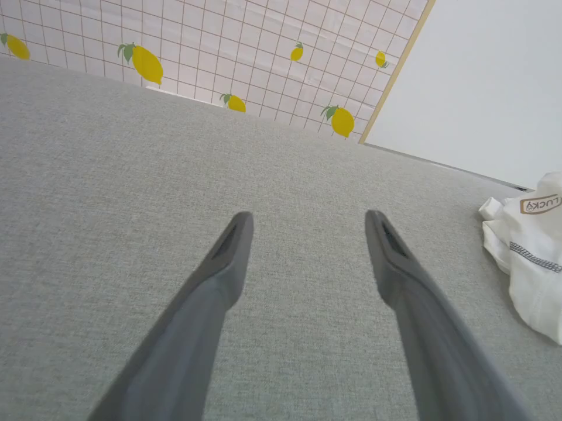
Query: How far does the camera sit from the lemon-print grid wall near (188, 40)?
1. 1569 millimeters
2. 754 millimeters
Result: 2.
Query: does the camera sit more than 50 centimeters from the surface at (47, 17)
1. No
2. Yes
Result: 2.
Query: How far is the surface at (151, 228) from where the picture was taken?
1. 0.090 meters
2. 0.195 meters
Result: 2.
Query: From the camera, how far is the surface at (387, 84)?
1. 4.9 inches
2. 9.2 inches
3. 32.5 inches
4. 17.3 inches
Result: 3.
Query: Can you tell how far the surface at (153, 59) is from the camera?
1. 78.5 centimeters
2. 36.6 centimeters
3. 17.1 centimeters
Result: 1.
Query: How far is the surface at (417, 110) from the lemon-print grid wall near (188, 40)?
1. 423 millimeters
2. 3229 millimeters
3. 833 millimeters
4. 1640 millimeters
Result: 3.
